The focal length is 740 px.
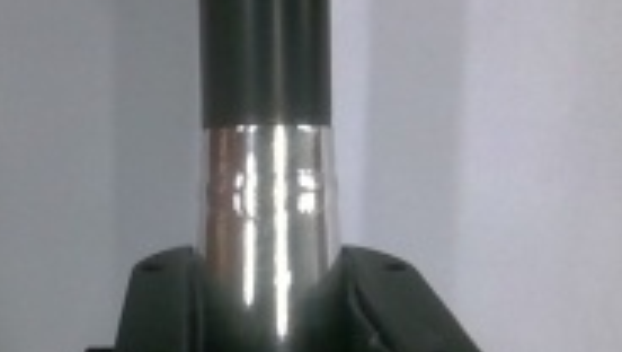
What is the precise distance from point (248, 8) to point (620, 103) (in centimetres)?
11.5

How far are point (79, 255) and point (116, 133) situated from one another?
0.088 ft

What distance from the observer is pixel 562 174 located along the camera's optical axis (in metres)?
0.166

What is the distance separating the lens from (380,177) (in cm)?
16.0

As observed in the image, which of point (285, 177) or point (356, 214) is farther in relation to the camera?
point (356, 214)

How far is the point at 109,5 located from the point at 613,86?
10.7cm

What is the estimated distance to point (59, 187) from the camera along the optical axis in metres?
0.149

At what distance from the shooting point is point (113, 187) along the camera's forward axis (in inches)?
5.94

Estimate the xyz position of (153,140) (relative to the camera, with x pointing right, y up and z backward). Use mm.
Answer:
(-33, 7, -152)

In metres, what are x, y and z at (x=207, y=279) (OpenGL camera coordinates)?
(-0.012, -0.012, -0.085)

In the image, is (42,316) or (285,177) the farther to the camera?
(42,316)

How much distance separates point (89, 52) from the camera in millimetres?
150

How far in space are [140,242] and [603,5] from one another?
10.8 cm

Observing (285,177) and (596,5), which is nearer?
(285,177)

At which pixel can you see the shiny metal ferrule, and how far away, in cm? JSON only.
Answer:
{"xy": [265, 245], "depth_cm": 8.1}

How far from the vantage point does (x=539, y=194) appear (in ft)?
0.543

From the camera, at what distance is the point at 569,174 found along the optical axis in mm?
167

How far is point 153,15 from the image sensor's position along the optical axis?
6.00 inches
